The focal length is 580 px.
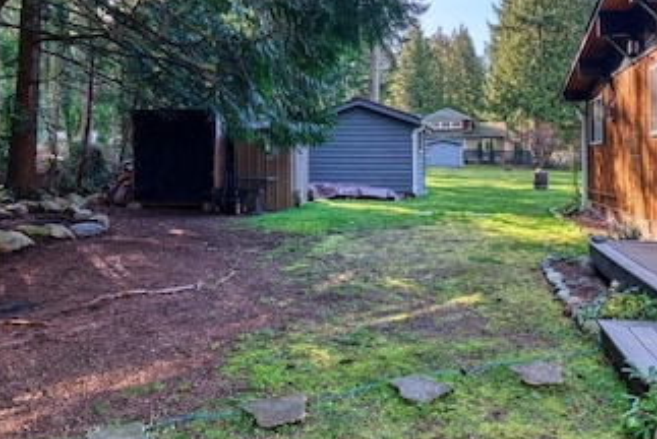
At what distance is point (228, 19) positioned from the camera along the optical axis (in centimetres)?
658

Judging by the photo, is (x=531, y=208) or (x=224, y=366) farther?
(x=531, y=208)

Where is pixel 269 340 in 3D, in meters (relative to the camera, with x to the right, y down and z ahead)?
(-0.35, 0.77, 4.02)

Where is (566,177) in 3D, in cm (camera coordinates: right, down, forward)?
(1104, -190, 2529)

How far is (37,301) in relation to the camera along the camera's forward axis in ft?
16.6

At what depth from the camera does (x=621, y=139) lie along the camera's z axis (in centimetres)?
861

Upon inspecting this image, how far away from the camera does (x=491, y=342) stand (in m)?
3.70

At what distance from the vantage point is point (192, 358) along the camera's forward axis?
12.2ft

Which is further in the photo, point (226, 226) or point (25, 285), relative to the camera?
point (226, 226)

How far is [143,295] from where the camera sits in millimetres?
5269

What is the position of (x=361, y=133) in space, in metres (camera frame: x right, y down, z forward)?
(1.00, -2.48, 16.41)

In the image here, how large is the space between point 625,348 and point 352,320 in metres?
2.02

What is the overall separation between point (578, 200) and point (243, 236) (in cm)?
821

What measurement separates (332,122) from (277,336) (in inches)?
199

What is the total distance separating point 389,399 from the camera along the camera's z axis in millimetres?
2950

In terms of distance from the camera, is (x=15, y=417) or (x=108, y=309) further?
(x=108, y=309)

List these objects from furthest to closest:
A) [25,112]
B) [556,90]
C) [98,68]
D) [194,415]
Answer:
1. [556,90]
2. [98,68]
3. [25,112]
4. [194,415]

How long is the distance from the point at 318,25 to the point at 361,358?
3055mm

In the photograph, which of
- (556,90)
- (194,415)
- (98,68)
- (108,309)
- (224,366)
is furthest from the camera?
(556,90)

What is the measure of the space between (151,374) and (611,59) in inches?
340

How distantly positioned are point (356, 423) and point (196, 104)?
7326mm

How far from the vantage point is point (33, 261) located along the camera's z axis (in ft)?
21.1

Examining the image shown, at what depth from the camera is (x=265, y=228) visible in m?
9.55
